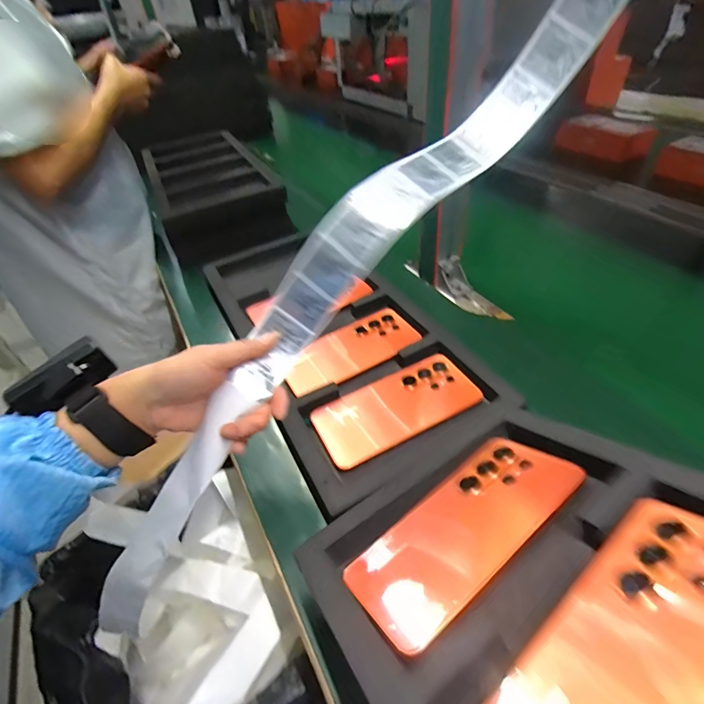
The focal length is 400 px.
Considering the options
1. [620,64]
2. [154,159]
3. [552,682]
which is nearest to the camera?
[552,682]

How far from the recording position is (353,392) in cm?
44.1

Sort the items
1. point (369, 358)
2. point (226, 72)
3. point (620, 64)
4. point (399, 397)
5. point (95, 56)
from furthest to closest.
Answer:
point (620, 64), point (226, 72), point (95, 56), point (369, 358), point (399, 397)

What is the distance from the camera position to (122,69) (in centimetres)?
68.0

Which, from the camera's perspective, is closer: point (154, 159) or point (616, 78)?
point (154, 159)

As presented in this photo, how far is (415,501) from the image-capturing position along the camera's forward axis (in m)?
0.310

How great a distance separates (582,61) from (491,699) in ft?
1.349

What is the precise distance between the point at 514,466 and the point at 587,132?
3.216ft

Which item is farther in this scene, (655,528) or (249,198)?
(249,198)

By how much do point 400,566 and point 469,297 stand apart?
405mm

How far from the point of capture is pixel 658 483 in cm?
23.8

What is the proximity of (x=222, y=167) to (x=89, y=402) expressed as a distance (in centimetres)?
69.9

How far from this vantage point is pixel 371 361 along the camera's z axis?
0.488m

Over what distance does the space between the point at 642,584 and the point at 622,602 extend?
1.4 cm

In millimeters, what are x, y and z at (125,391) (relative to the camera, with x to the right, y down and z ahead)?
(-169, 29, 298)

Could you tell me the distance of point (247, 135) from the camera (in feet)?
4.272

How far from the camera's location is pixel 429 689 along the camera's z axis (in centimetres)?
18.6

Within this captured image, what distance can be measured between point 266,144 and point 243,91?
0.230m

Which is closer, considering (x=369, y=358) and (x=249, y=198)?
(x=369, y=358)

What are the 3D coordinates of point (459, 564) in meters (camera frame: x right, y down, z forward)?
(0.068, 0.134, 0.252)

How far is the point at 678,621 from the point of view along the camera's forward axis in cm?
18.5

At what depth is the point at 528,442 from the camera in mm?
324

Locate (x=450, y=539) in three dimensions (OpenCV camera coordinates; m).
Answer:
(0.067, 0.126, 0.269)
